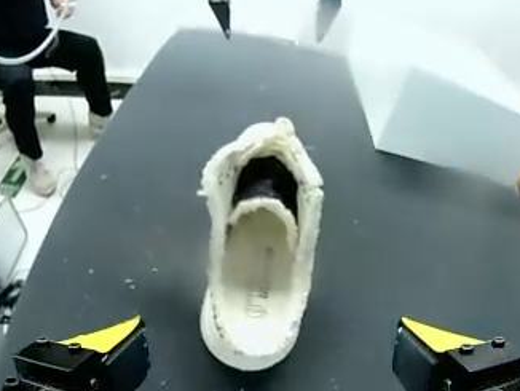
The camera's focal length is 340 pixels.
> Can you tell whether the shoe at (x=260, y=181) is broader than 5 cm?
Yep
